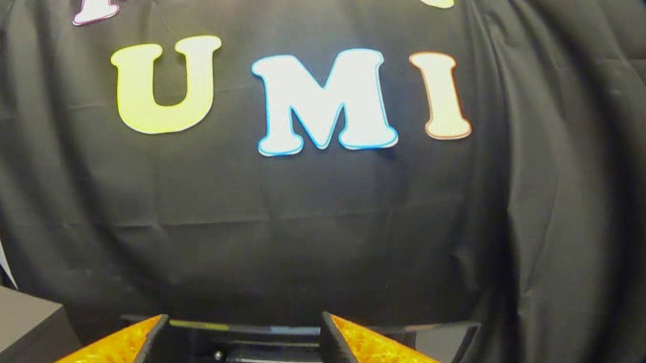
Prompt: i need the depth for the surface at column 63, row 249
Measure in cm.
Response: 68.7

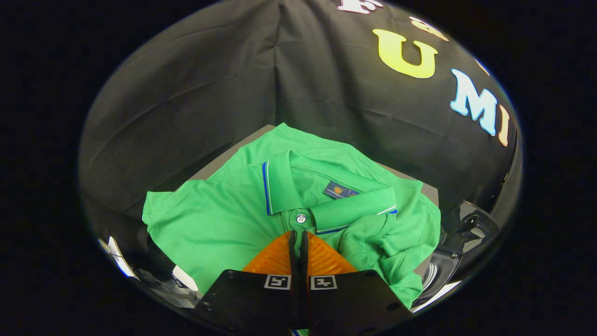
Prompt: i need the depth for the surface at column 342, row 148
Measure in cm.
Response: 27.4

